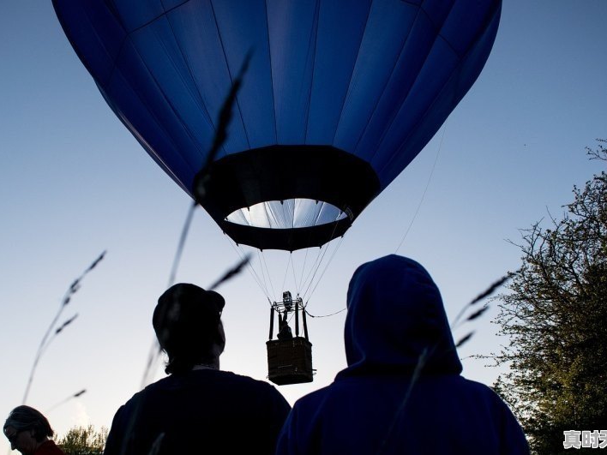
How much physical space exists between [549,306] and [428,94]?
8869 millimetres

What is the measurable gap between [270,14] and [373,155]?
2500 millimetres

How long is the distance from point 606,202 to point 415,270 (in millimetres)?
14959

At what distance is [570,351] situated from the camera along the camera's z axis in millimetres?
13489

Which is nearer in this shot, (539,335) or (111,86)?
(111,86)

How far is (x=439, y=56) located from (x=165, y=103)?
3.81 meters

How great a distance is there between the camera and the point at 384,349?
144 cm

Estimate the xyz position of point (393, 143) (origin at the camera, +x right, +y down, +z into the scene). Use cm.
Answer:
(133, -124, 848)

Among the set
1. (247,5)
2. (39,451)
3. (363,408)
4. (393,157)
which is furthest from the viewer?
(393,157)

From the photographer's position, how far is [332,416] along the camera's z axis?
55.8 inches

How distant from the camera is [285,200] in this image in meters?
8.61

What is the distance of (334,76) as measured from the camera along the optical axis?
7.61m

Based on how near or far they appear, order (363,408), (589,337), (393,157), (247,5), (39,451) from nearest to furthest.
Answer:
(363,408), (39,451), (247,5), (393,157), (589,337)

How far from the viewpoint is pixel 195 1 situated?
7.16 meters

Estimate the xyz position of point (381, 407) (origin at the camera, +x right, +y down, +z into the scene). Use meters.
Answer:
(0.19, 0.43, 1.38)

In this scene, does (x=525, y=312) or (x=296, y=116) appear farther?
(x=525, y=312)

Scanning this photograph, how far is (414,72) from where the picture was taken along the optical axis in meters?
7.82

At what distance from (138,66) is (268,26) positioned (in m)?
1.81

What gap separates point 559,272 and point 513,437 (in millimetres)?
14496

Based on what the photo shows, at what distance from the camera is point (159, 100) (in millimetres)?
7730

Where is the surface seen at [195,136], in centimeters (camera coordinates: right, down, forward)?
(-147, -124, 780)

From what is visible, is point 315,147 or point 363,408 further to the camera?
point 315,147

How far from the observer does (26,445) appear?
3.47 metres
